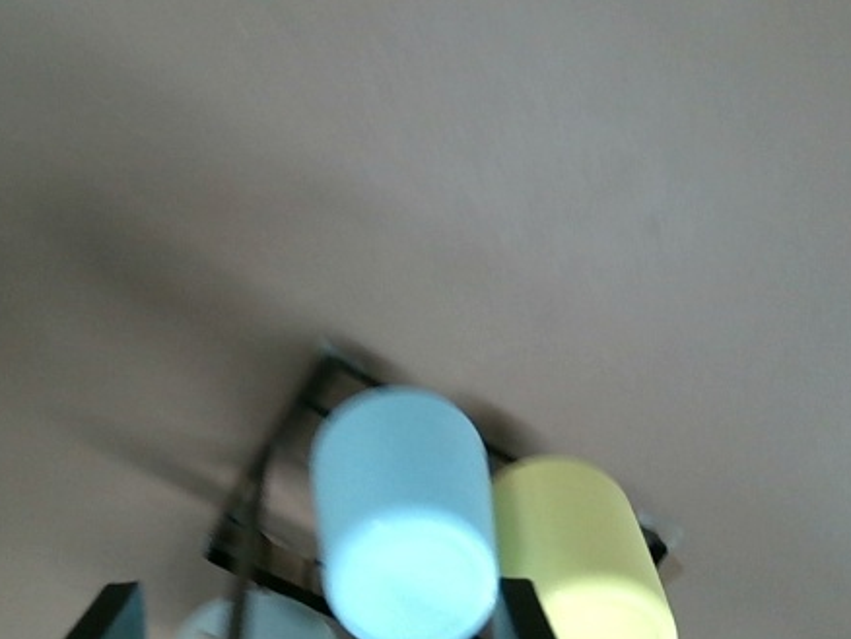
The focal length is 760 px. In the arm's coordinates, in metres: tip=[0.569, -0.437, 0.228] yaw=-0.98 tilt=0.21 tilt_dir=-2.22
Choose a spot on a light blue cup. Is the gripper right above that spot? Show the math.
Light blue cup: pixel (399, 465)
Spot straight below the gripper: (317, 316)
Offset right in the image ~ 0.028 m
Offset up in the image ~ -0.018 m
Image right, in the arm's axes = (cos(yaw), sin(yaw)) = (cos(-0.98), sin(-0.98)) = (0.557, -0.830)
Image up, in the arm's axes = (-sin(yaw), cos(yaw)) = (0.830, 0.557)
Move = offset right * image right + offset up * image up = 0.028 * (0.557, -0.830) + (-0.018) * (0.830, 0.557) = (0.001, -0.033) m
Goal = tip + move = (0.569, -0.437) + (0.001, -0.033) = (0.570, -0.470) m
Distance to move = sqrt(0.001**2 + (-0.033)**2) = 0.033 m
Lined up (within 0.02 m)? 0.033 >= 0.02, so no
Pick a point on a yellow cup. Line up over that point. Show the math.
Yellow cup: pixel (568, 529)
Spot straight below the gripper: (317, 316)
Offset right in the image ~ 0.094 m
Offset up in the image ~ -0.054 m
Image right, in the arm's axes = (cos(yaw), sin(yaw)) = (cos(-0.98), sin(-0.98)) = (0.557, -0.830)
Image up, in the arm's axes = (-sin(yaw), cos(yaw)) = (0.830, 0.557)
Move = offset right * image right + offset up * image up = 0.094 * (0.557, -0.830) + (-0.054) * (0.830, 0.557) = (0.008, -0.108) m
Goal = tip + move = (0.569, -0.437) + (0.008, -0.108) = (0.577, -0.545) m
Distance to move = sqrt(0.008**2 + (-0.108)**2) = 0.108 m
Lined up before the move (within 0.02 m)? 0.108 >= 0.02, so no
